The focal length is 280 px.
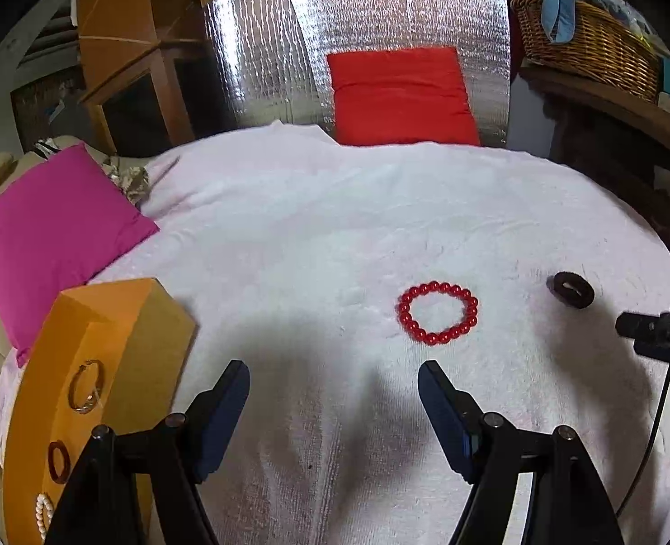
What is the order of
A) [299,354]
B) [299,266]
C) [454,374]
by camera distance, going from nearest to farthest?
[454,374] < [299,354] < [299,266]

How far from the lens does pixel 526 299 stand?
7.78 inches

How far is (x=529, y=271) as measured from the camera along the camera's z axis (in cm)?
22.1

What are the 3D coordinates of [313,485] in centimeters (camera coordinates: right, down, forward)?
(-1.2, 12.1, 12.5)

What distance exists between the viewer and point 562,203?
31.8 centimetres

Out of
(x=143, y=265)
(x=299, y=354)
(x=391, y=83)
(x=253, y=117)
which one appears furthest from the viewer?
(x=253, y=117)

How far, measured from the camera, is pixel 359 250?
27.5 cm

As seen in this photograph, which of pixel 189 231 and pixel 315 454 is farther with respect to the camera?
pixel 189 231

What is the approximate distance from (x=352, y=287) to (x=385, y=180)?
23.1cm

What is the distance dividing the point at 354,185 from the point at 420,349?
28.7 cm

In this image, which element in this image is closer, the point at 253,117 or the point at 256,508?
the point at 256,508

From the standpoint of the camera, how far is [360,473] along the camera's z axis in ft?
0.419

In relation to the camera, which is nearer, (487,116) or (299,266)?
(299,266)

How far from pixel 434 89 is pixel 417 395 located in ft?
2.573

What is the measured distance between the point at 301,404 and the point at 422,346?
0.305 feet

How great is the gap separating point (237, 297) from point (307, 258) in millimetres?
80

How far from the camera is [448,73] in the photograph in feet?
2.026

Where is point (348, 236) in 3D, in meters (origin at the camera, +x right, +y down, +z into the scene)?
(0.015, -0.038, 0.294)

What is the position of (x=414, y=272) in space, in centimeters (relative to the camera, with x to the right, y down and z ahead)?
(7.1, -0.1, 24.0)

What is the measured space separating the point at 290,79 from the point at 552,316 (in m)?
0.952

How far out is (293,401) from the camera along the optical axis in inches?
6.66

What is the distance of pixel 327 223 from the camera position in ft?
1.066

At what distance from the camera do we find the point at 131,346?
0.459 ft
